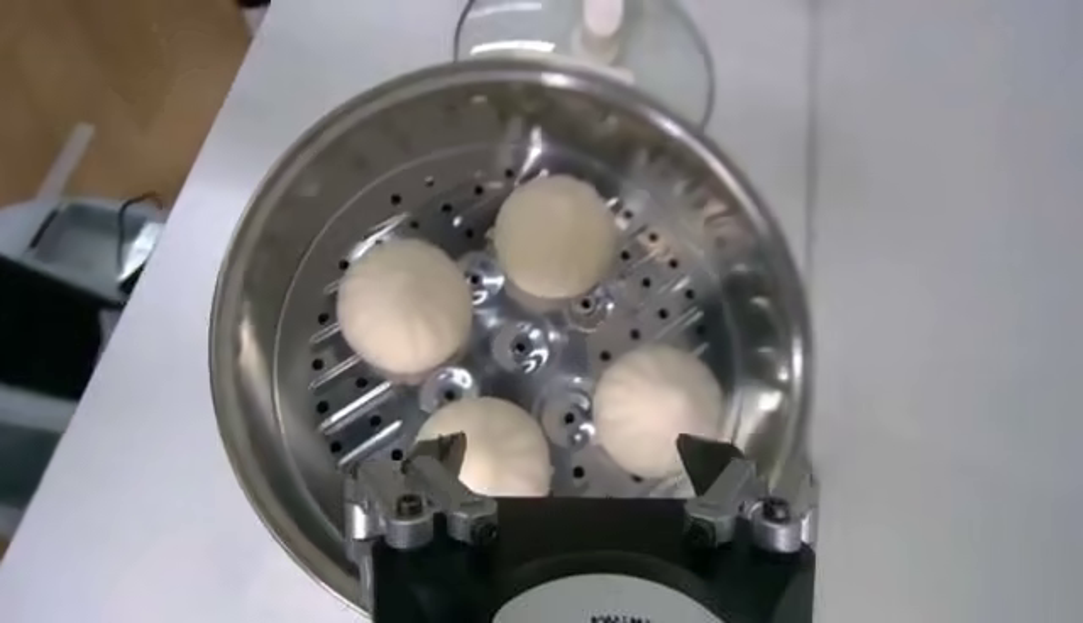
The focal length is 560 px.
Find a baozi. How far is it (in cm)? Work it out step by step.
Position in the image: (554, 236)
Edge pixels: (518, 187), (592, 286)
Span in pixels = √((592 − 518)² + (286 − 187)²) = 124 px
Actual span ≈ 7.6 cm
Distance = focal length × actual span / span in pixels = 560 × 7.6 / 124 = 34.3 cm
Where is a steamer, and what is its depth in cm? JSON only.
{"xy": [256, 324], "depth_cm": 28.7}
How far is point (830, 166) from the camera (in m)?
0.602
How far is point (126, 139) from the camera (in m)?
1.294
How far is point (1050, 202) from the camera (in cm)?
63.2
